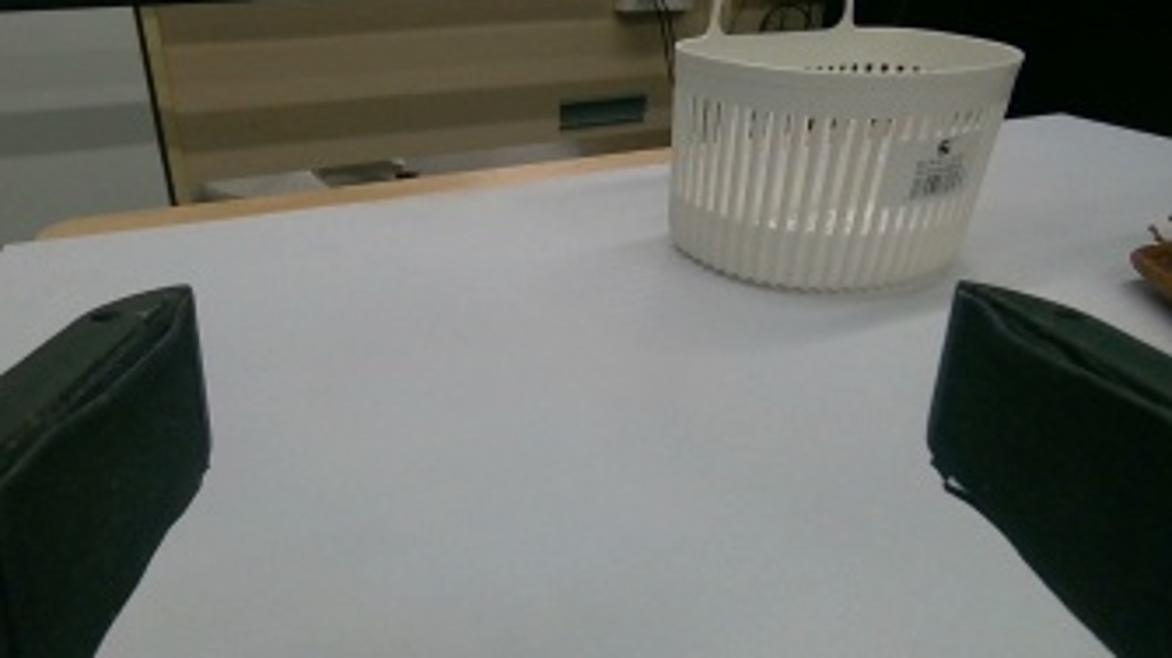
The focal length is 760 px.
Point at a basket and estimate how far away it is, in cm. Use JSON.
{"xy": [841, 117], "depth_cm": 30.9}
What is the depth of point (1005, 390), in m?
0.08
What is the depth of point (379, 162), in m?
1.55
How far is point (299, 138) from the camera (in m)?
1.46
